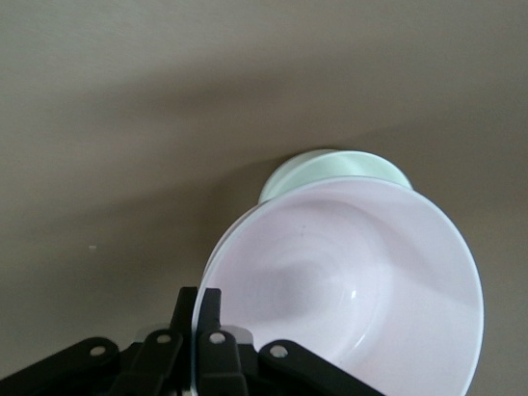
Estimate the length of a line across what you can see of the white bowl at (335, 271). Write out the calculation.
Actual size ≈ 11.5 cm
Edge pixels: (228, 231), (483, 322)
Size in the image = √((483 - 228)² + (322 - 231)²) = 271 px
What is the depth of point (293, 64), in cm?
26.5
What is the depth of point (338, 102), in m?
0.278
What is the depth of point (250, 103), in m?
0.270
